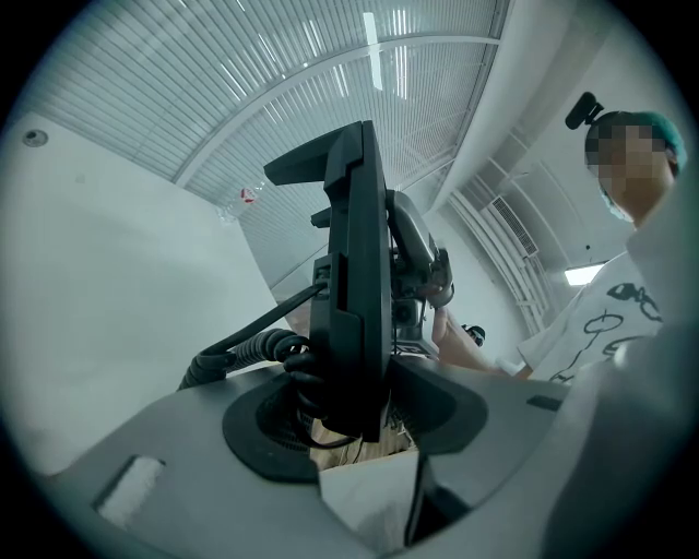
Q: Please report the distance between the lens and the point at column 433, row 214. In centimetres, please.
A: 241.6
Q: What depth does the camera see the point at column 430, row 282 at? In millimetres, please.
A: 178
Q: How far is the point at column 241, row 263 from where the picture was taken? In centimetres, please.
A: 47.8
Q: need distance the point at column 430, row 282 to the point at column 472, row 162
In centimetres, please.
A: 229.3
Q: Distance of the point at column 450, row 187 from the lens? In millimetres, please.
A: 1816
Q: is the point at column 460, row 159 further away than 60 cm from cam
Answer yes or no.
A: Yes.
